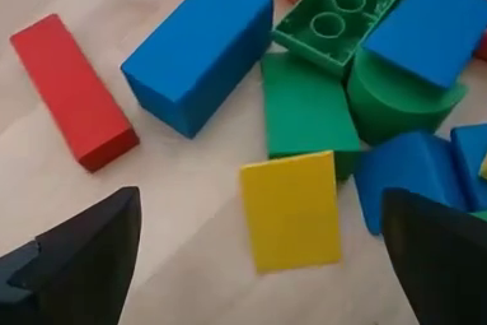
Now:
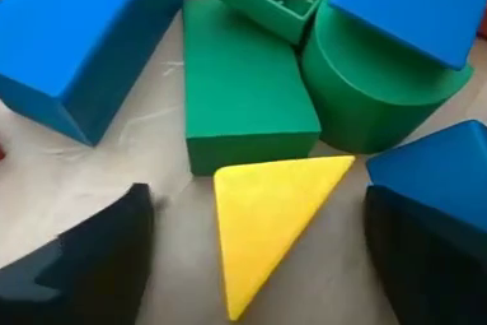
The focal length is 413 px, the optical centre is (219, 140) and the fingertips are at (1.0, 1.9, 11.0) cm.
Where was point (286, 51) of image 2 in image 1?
[335, 83]
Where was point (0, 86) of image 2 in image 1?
[143, 93]
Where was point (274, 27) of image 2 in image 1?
[326, 68]
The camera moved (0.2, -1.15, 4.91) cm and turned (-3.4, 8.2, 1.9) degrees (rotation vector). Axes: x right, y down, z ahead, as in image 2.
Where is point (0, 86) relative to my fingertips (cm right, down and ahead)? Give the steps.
Same point in image 1: (143, 93)
Lens distortion: small
Without the rotation = (143, 93) rotated by (3.4, -8.2, -1.9) degrees = (77, 69)
Disparity in x = 77 − 0 = 77 px
Pixels from centre = 77 − 219 = -142 px
Depth = (focal length × move right − pixels from centre × move ahead) ÷ disparity = (413 × 0.2 − (-142) × 4.91) ÷ 77 = (82.6 − (-697.22)) ÷ 77 = 779.82 ÷ 77 = 10.1 cm
Right of the camera = (x − centre x) × depth ÷ focal length = (0 − 219) × 10.1 ÷ 413 = -5.4 cm
Down from the camera = (y − centre y) × depth ÷ focal length = (86 − 140) × 10.1 ÷ 413 = -1.3 cm
Offset = (right, down, depth) − fingertips = (-5.4, -1.3, 10.1) − (1.0, 1.9, 11.0) = (-6.4, -3.2, -0.9) cm
If I closed now, would that point be between the fingertips? no
